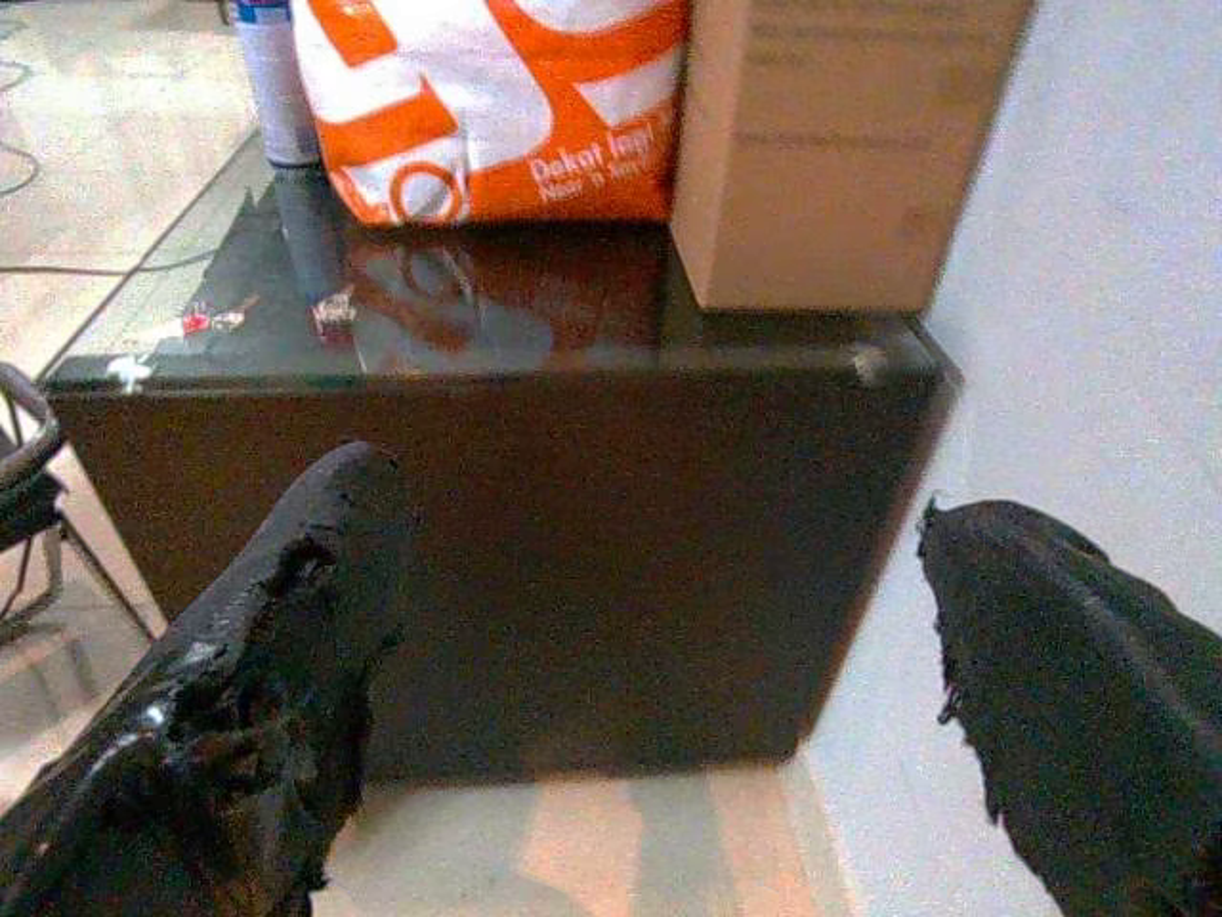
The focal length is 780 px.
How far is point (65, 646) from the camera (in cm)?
95.2
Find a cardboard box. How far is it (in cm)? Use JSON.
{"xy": [841, 134], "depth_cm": 46.1}
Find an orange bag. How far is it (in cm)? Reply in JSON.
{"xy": [501, 96], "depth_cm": 55.0}
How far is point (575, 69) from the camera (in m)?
0.54
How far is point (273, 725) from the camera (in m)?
0.07
